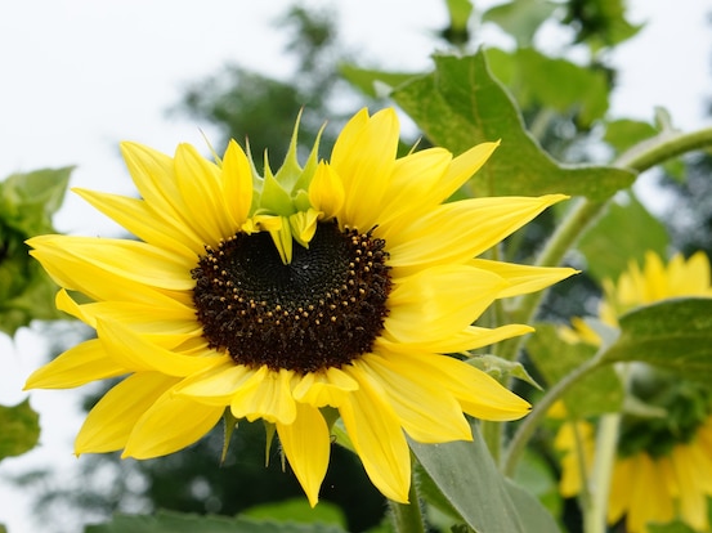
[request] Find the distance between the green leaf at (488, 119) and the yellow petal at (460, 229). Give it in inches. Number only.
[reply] 3.8
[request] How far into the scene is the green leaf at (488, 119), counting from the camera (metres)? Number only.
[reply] 0.543
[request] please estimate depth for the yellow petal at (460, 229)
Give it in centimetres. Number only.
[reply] 45.6
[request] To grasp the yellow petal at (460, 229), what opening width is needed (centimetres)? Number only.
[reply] 1.7
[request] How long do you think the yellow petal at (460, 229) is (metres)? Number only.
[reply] 0.050
